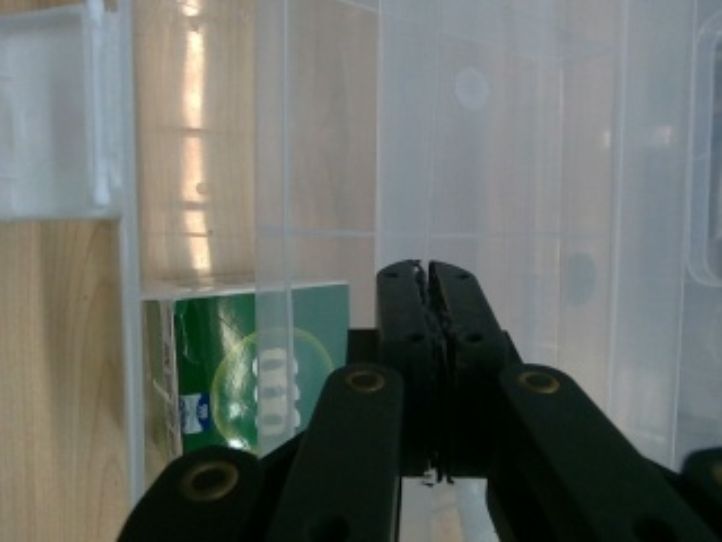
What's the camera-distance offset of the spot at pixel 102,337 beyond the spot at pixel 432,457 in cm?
~15.6 cm
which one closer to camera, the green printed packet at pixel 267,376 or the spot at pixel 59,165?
the spot at pixel 59,165
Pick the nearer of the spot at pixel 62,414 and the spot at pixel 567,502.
the spot at pixel 567,502
